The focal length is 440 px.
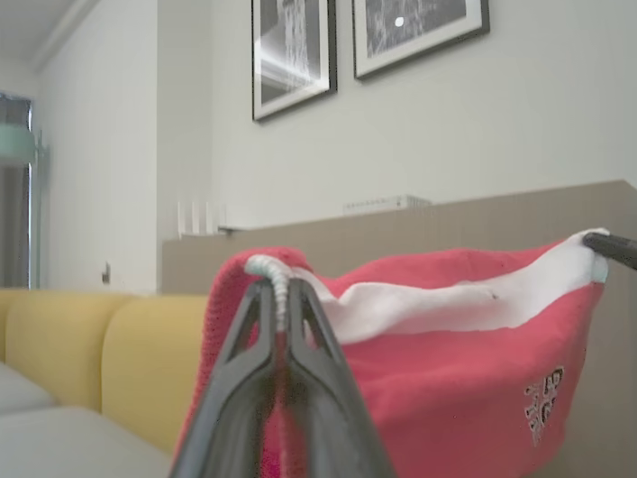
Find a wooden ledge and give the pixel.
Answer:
[423,221]

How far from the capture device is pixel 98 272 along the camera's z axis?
6.920 ft

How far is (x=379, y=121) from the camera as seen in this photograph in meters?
1.40

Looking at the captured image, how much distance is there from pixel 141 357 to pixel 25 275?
2.47m

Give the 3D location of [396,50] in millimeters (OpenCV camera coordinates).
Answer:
(231, -558, 1354)

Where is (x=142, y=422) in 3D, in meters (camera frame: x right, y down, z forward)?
(-0.469, 0.493, 1.120)

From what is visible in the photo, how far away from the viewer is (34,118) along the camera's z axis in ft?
9.97

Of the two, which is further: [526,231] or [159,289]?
[159,289]

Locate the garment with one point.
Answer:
[441,364]

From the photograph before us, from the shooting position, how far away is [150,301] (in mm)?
1299

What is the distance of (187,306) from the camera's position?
1.15 meters

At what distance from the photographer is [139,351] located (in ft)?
3.88

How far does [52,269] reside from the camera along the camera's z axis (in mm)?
2594

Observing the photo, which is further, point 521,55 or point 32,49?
point 32,49

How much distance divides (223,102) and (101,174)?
2.493ft

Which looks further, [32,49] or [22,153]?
[32,49]

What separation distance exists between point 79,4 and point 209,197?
59.29 inches

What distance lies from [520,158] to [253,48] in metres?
1.16

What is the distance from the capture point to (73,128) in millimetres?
2474
